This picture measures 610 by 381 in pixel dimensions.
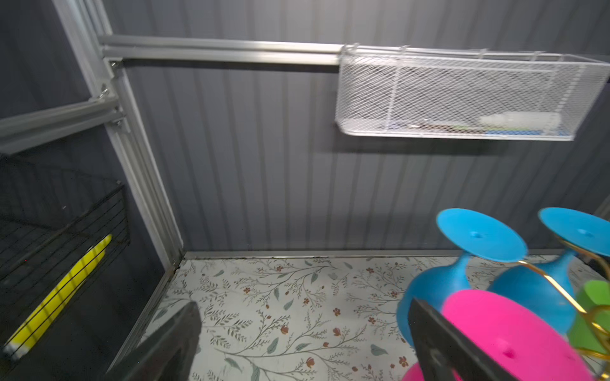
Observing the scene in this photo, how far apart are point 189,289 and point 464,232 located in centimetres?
54.6

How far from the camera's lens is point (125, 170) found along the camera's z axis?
0.452m

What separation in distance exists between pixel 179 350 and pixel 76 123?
431mm

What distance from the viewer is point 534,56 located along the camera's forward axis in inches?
14.85

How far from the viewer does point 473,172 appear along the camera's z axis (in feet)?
1.726

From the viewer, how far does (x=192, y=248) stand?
0.624 metres

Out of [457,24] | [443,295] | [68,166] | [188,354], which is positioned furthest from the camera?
[457,24]

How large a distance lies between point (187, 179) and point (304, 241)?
0.344 metres

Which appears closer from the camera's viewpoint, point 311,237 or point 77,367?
point 77,367

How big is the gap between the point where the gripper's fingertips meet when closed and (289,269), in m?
0.481

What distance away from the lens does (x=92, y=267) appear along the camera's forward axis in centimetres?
22.4

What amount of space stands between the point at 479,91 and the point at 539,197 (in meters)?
0.416

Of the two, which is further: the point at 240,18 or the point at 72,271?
the point at 240,18

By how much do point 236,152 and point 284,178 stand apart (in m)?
0.124

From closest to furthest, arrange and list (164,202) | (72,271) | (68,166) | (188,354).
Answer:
1. (188,354)
2. (72,271)
3. (68,166)
4. (164,202)

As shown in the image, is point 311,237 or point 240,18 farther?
point 311,237

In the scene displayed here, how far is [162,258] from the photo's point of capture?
576mm

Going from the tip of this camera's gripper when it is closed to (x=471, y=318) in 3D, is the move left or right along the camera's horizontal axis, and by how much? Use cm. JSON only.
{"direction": "right", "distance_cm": 11.6}

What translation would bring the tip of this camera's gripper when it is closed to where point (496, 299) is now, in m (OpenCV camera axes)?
(0.144, 0.027, 0.065)

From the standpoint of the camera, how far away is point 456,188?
54.9 cm

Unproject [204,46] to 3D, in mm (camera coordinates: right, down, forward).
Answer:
(-176, -235, 371)

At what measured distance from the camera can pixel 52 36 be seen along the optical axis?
1.058 ft

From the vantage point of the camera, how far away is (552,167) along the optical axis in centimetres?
52.6

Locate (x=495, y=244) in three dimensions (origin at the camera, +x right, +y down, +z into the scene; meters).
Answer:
(0.190, 0.050, 0.211)

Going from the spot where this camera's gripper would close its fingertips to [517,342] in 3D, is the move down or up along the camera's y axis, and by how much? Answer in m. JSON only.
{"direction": "down", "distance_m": 0.042}

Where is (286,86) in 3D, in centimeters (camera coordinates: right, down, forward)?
(-3.7, -19.2, 42.2)

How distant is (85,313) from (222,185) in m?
0.319
